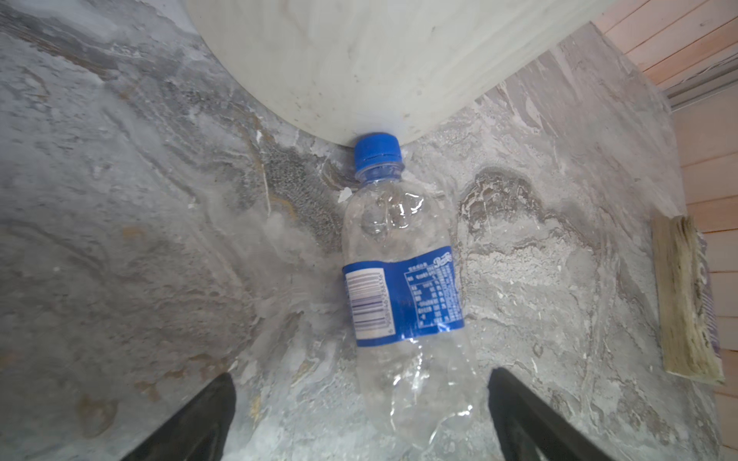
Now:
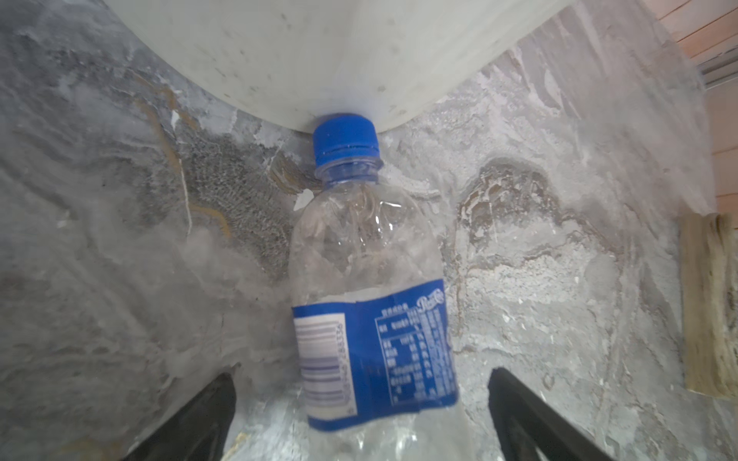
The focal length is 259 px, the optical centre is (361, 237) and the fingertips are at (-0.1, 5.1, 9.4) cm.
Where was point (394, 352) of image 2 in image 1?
[419, 292]
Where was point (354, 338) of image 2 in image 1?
[390, 284]
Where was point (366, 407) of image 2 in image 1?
[401, 328]
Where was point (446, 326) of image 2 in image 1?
[454, 279]
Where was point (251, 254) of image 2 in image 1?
[310, 233]
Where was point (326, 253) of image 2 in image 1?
[367, 229]
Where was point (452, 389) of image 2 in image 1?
[460, 318]
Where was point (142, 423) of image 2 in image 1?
[240, 347]
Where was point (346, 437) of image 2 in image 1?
[388, 350]
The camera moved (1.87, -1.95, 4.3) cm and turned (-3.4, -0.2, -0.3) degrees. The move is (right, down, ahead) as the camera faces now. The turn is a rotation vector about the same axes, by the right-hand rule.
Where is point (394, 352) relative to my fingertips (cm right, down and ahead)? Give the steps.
Same point in image 1: (419, 292)
Lens distortion: small
Without the rotation = (419, 292) rotated by (3.4, 0.2, 0.3) degrees = (419, 276)
Parallax in y = 276 − 352 = -76 px
Pixels from centre = 276 − 237 = 39 px
Depth = (focal length × move down − pixels from centre × move ahead) / parallax = (259 × (-1.95) − 39 × 4.3) / (-76) = (-505.05 − 167.7) / (-76) = -672.75 / (-76) = 8.9 cm
Right of the camera ≈ 1.1 cm
Down from the camera ≈ 3.7 cm
Offset = (right, down, depth) − fingertips = (1.1, 3.7, 8.9) − (-0.1, 5.1, 9.4) = (1.2, -1.4, -0.5) cm
Would closing now pinch that exact spot? maybe
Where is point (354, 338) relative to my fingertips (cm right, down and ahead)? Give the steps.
Same point in image 1: (390, 284)
Lens distortion: small
Without the rotation = (390, 284) rotated by (3.4, 0.2, 0.3) degrees = (390, 268)
Parallax in y = 268 − 338 = -70 px
Pixels from centre = 268 − 237 = 31 px
Depth = (focal length × move down − pixels from centre × move ahead) / parallax = (259 × (-1.95) − 31 × 4.3) / (-70) = (-505.05 − 133.3) / (-70) = -638.35 / (-70) = 9.1 cm
Right of the camera ≈ -0.2 cm
Down from the camera ≈ 3.3 cm
Offset = (right, down, depth) − fingertips = (-0.2, 3.3, 9.1) − (-0.1, 5.1, 9.4) = (-0.1, -1.8, -0.3) cm
Would closing now pinch that exact spot? maybe
